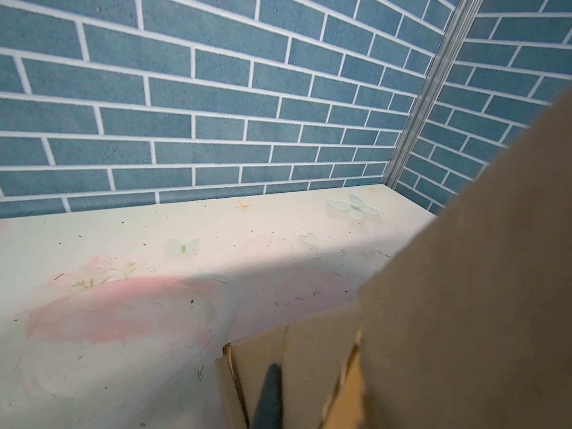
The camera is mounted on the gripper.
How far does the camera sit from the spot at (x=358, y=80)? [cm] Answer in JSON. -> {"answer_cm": 53.6}
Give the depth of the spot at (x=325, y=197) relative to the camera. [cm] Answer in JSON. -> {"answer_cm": 55.4}
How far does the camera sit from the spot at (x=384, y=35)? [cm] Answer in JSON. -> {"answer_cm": 51.7}
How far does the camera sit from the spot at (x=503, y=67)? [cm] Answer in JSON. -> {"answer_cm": 54.9}
